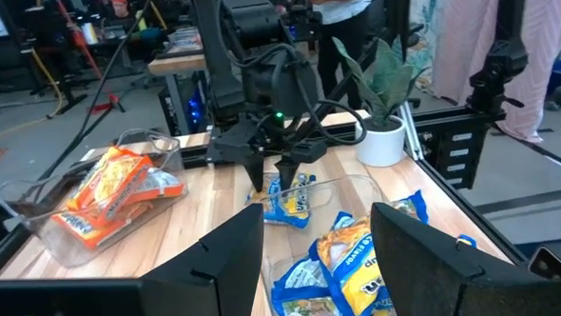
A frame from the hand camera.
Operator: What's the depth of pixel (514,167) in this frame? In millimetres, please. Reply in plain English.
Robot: The camera depth at pixel (514,167) is 1960 mm.
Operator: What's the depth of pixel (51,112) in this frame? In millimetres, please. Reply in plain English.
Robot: The camera depth at pixel (51,112) is 3834 mm.
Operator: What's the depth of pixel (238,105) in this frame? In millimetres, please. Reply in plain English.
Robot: The camera depth at pixel (238,105) is 621 mm.
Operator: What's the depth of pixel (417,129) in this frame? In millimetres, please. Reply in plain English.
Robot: The camera depth at pixel (417,129) is 723 mm.
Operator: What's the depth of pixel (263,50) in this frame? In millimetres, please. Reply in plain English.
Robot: The camera depth at pixel (263,50) is 424 mm.
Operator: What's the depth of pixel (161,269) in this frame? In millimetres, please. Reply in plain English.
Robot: The camera depth at pixel (161,269) is 62 mm.
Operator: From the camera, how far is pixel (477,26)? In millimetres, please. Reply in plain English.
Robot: From where the picture was taken, pixel (477,26) is about 2608 mm away.
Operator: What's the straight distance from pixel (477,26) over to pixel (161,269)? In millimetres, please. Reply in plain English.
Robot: The distance of pixel (477,26) from pixel (161,269) is about 3286 mm.
